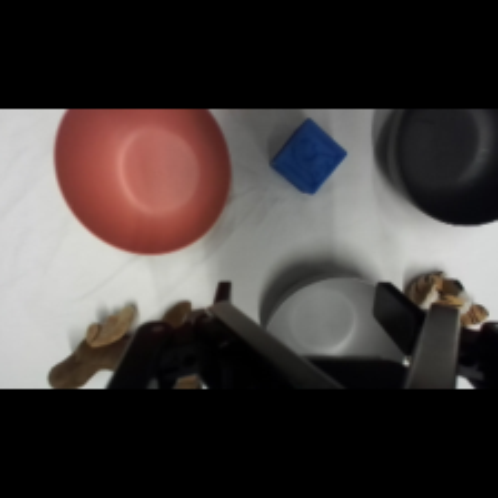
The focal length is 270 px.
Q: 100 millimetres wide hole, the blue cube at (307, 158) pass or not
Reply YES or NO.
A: YES
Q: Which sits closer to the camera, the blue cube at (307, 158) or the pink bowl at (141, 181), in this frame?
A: the blue cube
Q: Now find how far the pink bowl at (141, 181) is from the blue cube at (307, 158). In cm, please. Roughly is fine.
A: 20 centimetres
